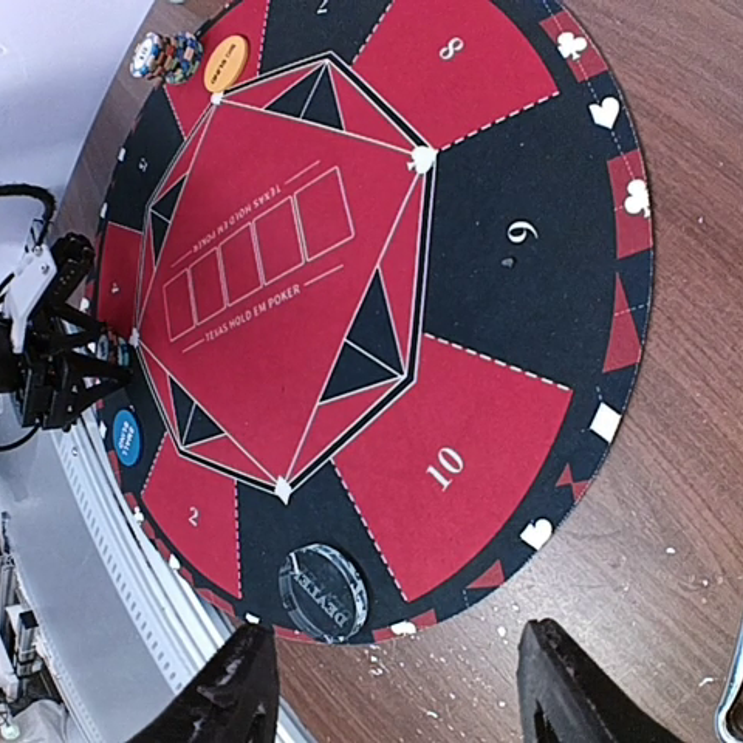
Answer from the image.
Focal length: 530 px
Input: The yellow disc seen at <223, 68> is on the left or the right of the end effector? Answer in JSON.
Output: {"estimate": "left"}
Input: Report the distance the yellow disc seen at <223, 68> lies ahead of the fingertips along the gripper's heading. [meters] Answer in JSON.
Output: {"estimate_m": 0.339}
